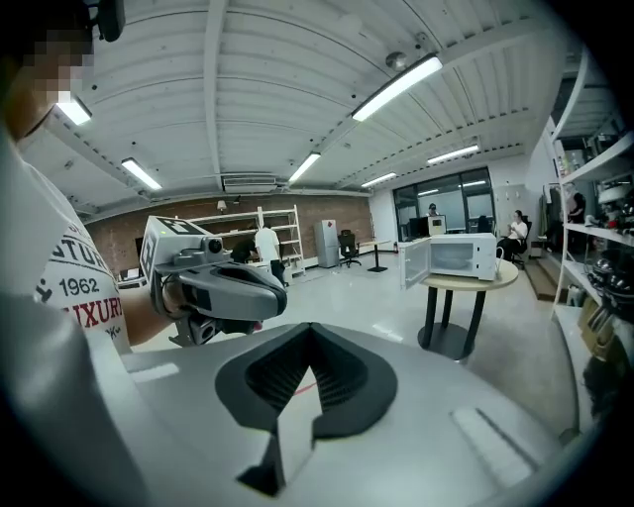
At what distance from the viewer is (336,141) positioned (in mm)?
2385

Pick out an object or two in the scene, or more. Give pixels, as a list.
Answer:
- microwave (461, 254)

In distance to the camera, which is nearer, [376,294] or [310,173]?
[376,294]

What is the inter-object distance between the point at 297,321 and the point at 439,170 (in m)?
6.127

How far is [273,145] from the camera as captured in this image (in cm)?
256.9

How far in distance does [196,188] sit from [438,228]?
6350mm

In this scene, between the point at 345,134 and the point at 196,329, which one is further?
the point at 345,134

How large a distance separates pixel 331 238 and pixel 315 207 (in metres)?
1.278

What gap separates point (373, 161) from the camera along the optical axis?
12.431ft

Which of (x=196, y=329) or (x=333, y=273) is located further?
(x=333, y=273)

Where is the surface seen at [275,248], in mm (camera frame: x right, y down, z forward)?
(-789, -58, 3096)

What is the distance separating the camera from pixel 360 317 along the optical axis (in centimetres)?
195.3

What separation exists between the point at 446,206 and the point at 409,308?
4594 millimetres

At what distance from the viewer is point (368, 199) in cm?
641.4

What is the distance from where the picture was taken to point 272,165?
343.1 centimetres

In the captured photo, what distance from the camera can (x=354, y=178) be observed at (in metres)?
4.773

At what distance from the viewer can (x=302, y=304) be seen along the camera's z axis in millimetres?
2668

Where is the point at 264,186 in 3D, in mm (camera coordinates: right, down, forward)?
(-1350, -1758, 3810)
